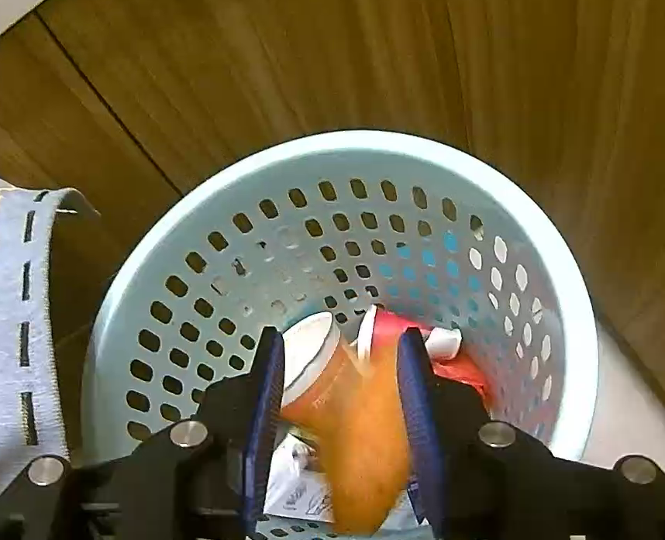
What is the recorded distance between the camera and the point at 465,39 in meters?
0.555

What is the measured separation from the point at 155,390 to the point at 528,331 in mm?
231

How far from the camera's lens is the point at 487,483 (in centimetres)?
7.3

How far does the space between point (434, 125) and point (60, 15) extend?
0.512 meters

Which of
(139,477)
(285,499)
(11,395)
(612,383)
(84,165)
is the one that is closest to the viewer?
(139,477)

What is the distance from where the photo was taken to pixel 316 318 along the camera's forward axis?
1.282ft

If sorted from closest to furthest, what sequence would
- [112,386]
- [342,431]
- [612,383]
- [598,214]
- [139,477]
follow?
[139,477] < [112,386] < [342,431] < [598,214] < [612,383]

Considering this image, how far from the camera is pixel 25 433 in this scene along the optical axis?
17.7 centimetres

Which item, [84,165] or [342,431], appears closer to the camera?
[342,431]

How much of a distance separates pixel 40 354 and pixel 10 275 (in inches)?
2.39

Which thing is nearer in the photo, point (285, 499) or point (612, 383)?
point (285, 499)

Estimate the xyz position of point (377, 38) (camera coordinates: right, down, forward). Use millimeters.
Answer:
(51, -267, 506)

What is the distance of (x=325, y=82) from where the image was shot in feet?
1.724

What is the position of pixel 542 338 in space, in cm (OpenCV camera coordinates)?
(10.3, 3.5, 21.9)

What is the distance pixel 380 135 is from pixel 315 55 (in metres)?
0.278

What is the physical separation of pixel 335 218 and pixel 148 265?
0.129 meters

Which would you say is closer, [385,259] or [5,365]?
[5,365]

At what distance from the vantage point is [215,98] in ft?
1.577

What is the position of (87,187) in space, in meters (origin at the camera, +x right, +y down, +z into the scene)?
(-0.278, -0.088, 0.486)

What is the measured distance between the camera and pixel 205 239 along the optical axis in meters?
0.309

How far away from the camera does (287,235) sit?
335mm

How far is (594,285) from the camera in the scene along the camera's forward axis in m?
0.691

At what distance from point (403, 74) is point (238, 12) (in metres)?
0.237
